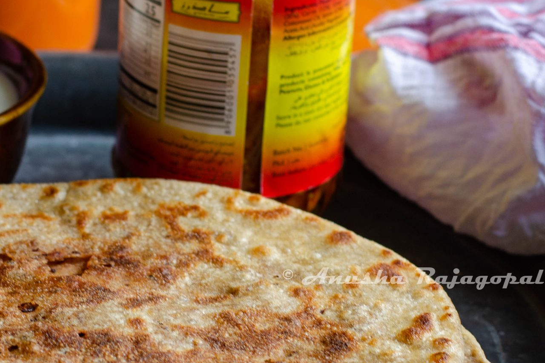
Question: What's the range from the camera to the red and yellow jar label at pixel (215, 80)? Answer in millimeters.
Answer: 557 mm

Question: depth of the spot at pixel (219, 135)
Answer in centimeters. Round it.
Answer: 57 cm

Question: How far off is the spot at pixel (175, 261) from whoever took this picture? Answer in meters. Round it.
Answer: 0.52 m

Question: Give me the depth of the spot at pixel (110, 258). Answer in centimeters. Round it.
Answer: 52 cm

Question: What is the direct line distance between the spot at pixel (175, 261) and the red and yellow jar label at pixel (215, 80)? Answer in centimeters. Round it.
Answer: 7 cm

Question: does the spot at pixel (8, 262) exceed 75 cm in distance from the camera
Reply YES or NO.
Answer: NO

